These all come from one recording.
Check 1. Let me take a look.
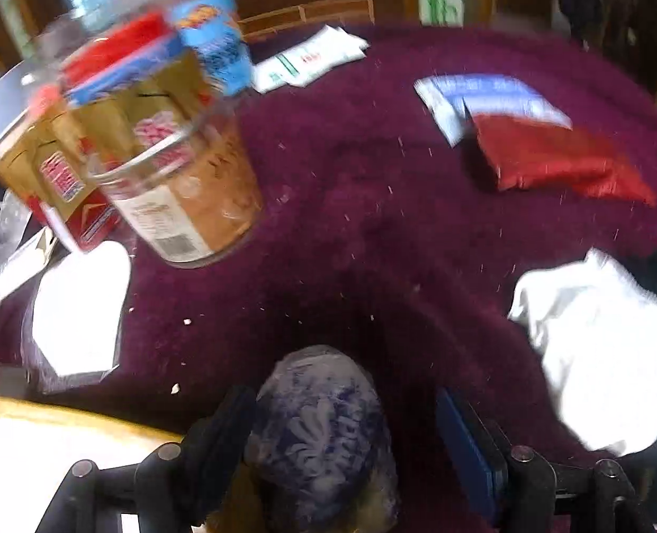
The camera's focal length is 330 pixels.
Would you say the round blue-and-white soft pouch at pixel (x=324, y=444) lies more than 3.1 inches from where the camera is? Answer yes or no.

Yes

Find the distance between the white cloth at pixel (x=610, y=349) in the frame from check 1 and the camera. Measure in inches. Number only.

4

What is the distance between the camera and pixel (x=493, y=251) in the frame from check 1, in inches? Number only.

6

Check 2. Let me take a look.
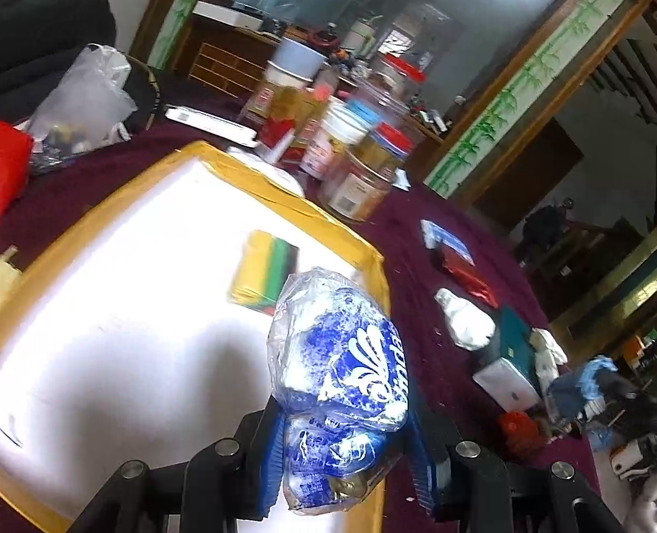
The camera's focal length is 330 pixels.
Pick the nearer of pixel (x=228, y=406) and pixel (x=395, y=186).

pixel (x=228, y=406)

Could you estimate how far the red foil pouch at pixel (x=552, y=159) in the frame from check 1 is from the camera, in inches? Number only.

7

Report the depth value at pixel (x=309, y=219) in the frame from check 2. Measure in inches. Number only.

13

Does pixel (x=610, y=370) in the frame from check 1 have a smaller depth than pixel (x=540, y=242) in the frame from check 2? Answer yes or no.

Yes

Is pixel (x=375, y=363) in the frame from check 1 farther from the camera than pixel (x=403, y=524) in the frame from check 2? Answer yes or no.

No

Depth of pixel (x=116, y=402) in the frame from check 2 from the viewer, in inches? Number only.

6

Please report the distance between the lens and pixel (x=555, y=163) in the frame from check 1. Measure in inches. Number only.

7

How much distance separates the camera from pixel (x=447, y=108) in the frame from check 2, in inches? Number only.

50

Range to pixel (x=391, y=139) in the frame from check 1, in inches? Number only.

9

